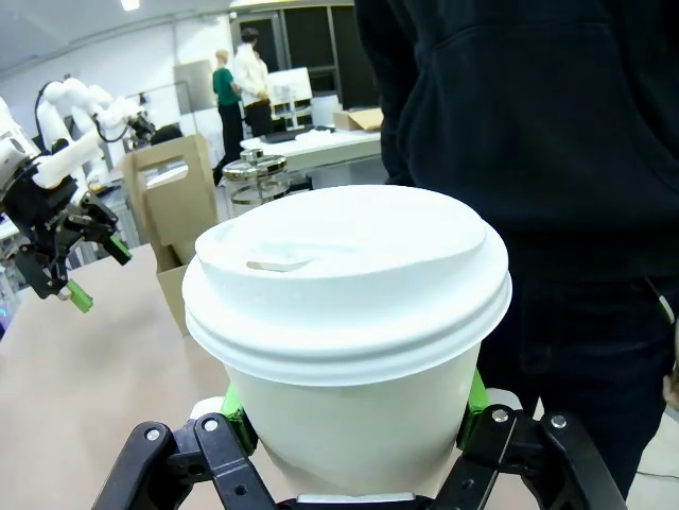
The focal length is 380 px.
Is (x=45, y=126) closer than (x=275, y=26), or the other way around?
(x=45, y=126)

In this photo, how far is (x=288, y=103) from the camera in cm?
455.0

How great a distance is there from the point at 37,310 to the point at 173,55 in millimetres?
5811

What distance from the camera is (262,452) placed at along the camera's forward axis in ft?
0.964

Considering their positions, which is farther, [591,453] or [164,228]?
[164,228]

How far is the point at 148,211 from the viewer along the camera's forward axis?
453 millimetres

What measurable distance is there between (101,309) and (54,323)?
0.098 metres

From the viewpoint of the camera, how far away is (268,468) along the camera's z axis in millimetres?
279

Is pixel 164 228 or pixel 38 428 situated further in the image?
pixel 164 228

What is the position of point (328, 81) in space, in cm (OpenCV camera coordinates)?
(-18.5, -308.1, 603.0)

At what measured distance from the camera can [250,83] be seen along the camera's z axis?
3.658 metres

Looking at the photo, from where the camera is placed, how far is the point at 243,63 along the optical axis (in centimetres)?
359.1

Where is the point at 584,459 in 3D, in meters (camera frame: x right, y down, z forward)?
(0.059, 0.047, 0.072)

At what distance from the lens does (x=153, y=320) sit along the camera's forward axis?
1.626 ft

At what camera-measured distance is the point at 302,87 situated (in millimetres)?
4551

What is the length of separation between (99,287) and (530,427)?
716 millimetres

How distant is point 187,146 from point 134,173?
75 millimetres

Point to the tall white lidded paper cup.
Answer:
(345, 320)
